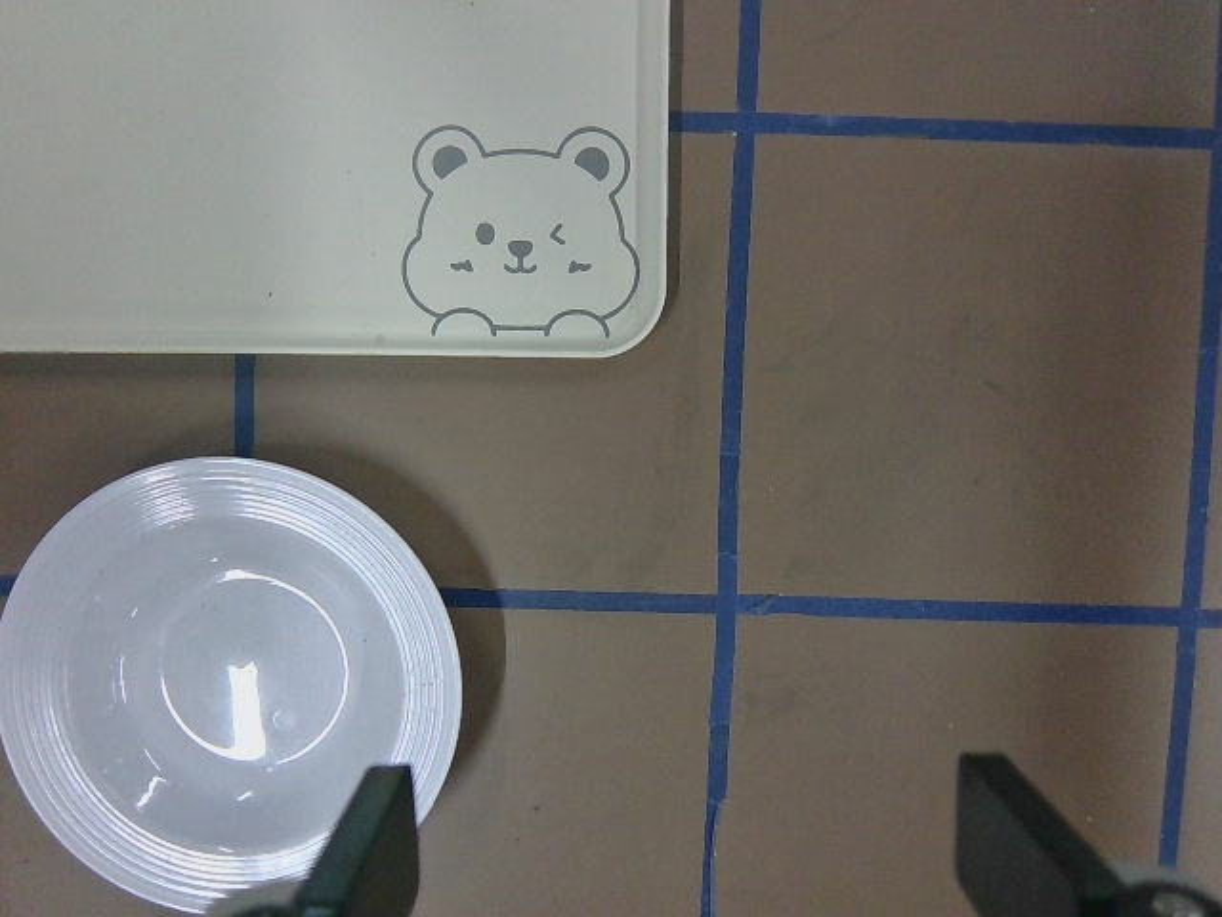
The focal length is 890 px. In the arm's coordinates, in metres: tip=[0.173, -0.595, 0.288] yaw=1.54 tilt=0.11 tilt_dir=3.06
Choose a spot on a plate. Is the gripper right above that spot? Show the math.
Plate: pixel (226, 640)
Where the gripper would land: (639, 569)
Gap right in the picture ≈ -0.208 m
Gap up in the picture ≈ -0.029 m
Picture right, in the arm's axes = (cos(yaw), sin(yaw)) = (cos(1.54), sin(1.54)) = (0.031, 1.000)
Picture up, in the arm's axes = (-sin(yaw), cos(yaw)) = (-1.000, 0.031)
Move = gap right × picture right + gap up × picture up = -0.208 × (0.031, 1.000) + (-0.029) × (-1.000, 0.031) = (0.023, -0.209) m
Target = tip + move = (0.173, -0.595) + (0.023, -0.209) = (0.196, -0.804) m
Distance to move = √(0.023² + (-0.209)²) = 0.210 m
Lined up (within 0.02 m)? 0.210 ≥ 0.02, so no
